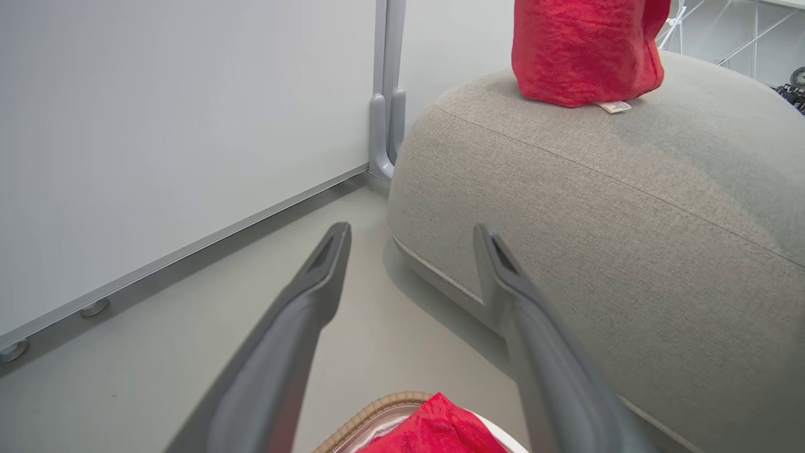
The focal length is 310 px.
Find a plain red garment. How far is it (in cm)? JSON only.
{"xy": [585, 50], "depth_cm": 30.7}
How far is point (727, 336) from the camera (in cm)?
24.1
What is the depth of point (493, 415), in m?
0.407
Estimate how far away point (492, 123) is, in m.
0.344
